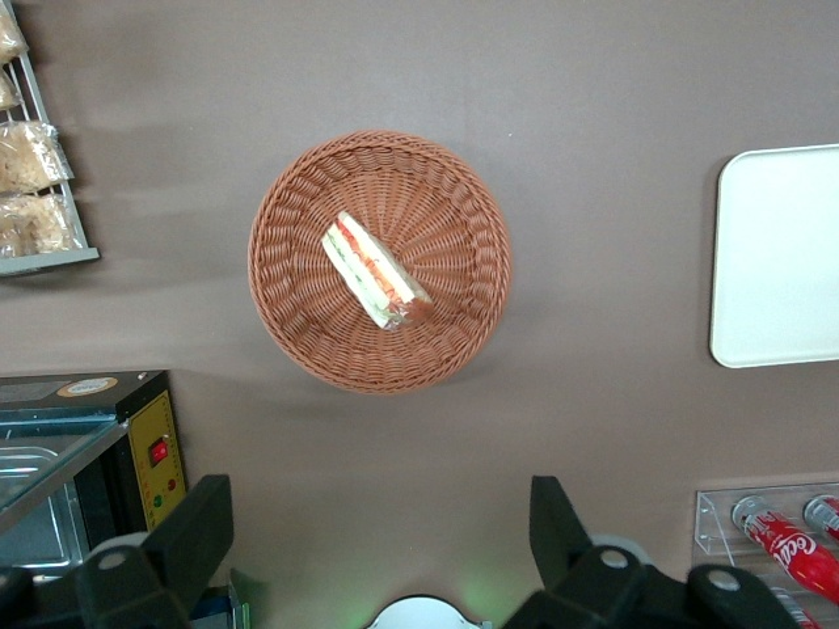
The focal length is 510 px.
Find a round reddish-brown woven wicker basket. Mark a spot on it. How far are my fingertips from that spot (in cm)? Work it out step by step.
Where the fingertips would meet: at (385, 484), depth ≈ 16.3 cm
Round reddish-brown woven wicker basket: at (463, 198), depth ≈ 57.0 cm
Ahead = object depth − fingertip depth = 57.0 − 16.3 = 40.7 cm
Right of the fingertips ≈ 5.7 cm
Down from the fingertips ≈ -19.0 cm
Distance = √(ahead² + right² + down²) = √(40.7² + 5.7² + (-19.0)²) = 45.3 cm
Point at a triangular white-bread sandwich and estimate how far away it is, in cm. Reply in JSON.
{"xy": [372, 273], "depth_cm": 52.2}
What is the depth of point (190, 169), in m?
0.59
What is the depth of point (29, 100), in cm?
56.8
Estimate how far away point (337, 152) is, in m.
0.54
